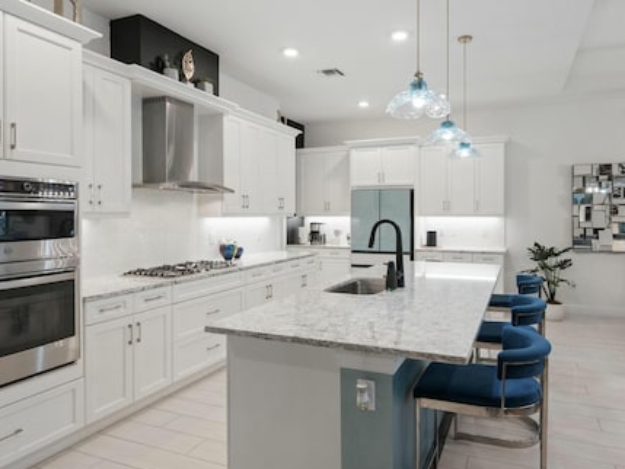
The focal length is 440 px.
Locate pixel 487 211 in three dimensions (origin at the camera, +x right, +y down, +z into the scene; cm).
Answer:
(243, -32, 586)

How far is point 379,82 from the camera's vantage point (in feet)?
16.8

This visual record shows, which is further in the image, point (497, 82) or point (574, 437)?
point (497, 82)

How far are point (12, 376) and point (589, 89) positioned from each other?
6484mm

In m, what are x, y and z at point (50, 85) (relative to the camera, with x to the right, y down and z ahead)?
(-1.47, -0.85, 2.62)

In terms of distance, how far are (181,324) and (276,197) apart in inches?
95.4

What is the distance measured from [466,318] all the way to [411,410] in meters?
0.48

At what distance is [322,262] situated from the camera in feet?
21.3

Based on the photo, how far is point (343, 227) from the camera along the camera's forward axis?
275 inches

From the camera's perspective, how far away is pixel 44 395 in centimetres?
265

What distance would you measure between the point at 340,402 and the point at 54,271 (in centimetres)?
182

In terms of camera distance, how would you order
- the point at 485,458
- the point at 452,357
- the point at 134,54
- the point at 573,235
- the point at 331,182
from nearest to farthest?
1. the point at 452,357
2. the point at 485,458
3. the point at 134,54
4. the point at 573,235
5. the point at 331,182

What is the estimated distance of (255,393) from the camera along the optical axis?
2029 millimetres

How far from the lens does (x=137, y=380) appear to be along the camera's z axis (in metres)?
3.25

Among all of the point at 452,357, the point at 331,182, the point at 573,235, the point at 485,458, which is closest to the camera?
the point at 452,357

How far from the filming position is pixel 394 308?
2230 mm

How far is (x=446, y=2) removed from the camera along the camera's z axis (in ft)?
10.3

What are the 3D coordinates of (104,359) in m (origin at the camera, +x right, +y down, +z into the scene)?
(-1.32, 0.79, 3.00)

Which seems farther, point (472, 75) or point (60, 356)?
point (472, 75)

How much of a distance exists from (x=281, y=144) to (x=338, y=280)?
120 inches

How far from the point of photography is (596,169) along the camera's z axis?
18.2 ft

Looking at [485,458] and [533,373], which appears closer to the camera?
[533,373]

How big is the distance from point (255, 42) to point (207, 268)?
84.4 inches
